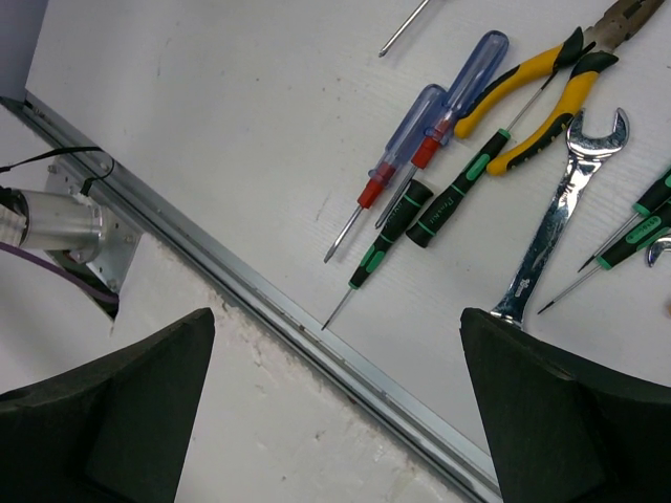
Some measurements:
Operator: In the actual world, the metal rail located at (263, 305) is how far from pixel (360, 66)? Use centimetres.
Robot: 23 cm
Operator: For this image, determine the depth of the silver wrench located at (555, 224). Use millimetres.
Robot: 266 mm
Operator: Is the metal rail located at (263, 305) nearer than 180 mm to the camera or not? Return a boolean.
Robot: False
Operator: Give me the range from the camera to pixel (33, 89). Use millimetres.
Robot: 580 mm
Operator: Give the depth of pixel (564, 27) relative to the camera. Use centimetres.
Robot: 26 cm
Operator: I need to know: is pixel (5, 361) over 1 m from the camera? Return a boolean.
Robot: False
